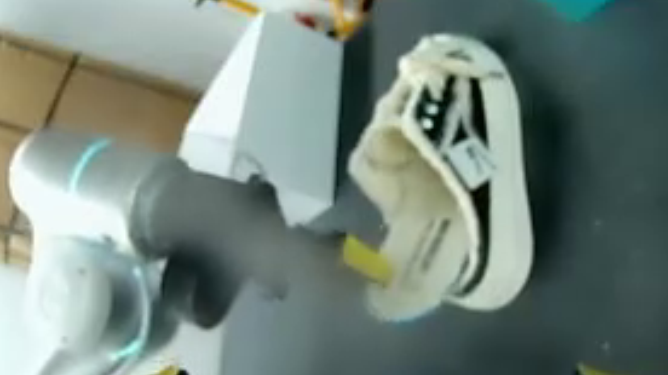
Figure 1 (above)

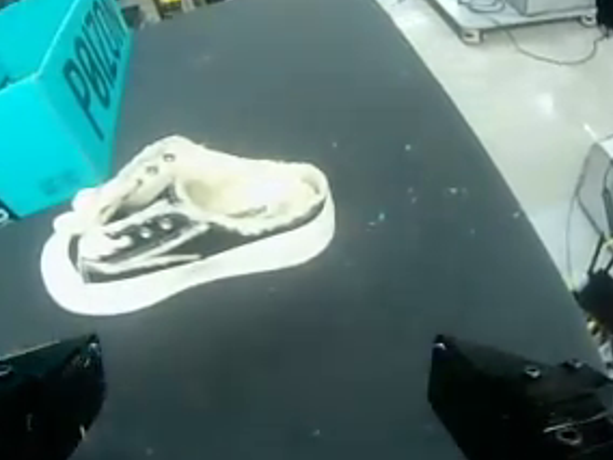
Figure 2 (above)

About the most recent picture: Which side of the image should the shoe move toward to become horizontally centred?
Right
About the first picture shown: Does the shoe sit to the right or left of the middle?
Right
